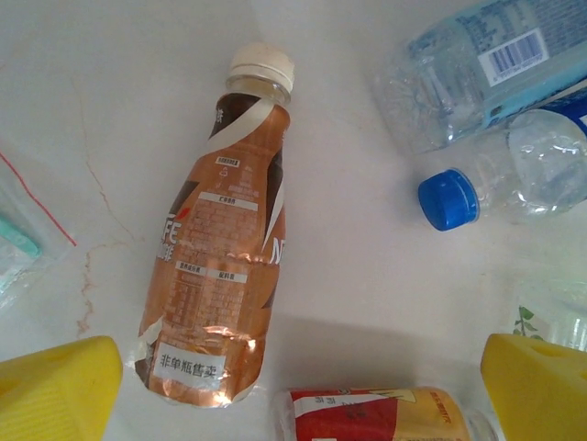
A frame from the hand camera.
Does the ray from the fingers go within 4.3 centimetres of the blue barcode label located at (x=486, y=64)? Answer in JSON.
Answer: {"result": false}
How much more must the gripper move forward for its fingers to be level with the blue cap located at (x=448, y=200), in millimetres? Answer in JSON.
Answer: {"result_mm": 100}
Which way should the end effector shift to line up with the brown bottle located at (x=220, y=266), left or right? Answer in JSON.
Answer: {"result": "left"}
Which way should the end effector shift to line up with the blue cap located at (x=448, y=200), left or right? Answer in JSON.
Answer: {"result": "right"}
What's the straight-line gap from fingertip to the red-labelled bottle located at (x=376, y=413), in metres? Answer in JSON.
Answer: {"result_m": 0.107}
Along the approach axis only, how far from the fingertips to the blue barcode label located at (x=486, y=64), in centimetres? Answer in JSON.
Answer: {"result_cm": 10.3}
